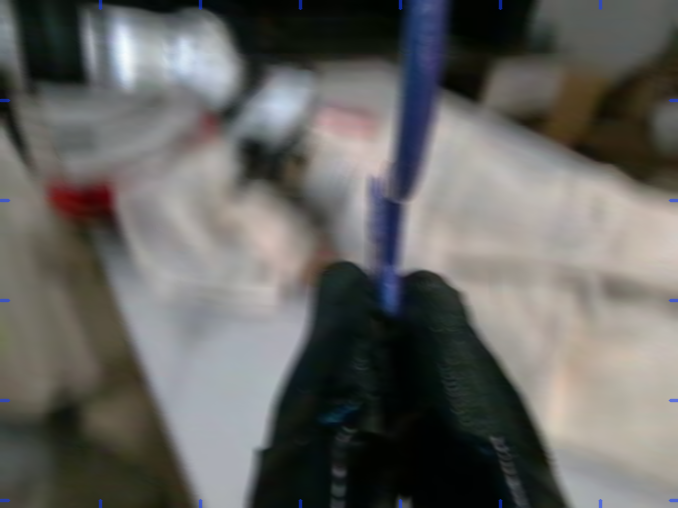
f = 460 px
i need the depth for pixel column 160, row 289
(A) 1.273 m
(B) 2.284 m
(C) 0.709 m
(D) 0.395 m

D

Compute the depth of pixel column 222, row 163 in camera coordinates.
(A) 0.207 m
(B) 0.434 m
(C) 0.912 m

B

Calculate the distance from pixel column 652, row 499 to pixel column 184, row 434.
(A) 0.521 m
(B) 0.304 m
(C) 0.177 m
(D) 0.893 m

B

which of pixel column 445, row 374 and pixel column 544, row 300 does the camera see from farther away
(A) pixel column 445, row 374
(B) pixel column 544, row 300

B

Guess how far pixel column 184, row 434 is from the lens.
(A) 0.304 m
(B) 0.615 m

A

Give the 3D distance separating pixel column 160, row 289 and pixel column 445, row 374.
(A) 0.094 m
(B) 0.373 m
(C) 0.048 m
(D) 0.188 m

B

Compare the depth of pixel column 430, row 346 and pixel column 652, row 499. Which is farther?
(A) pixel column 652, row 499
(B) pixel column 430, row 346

A

